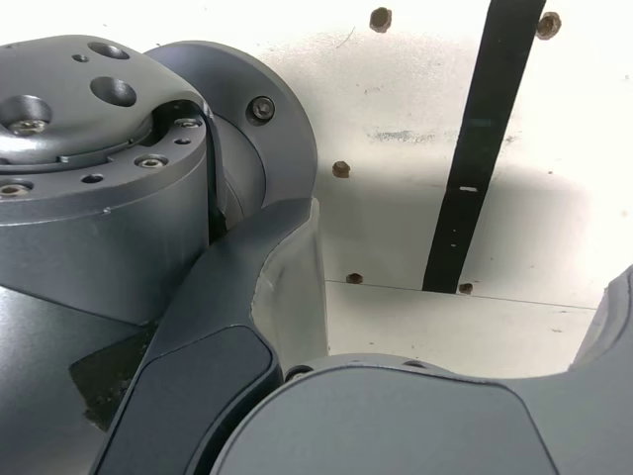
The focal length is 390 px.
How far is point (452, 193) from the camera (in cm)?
19.2
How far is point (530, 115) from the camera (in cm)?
16.7
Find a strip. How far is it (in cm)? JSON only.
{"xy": [512, 19], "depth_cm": 14.8}
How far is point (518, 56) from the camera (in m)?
0.15
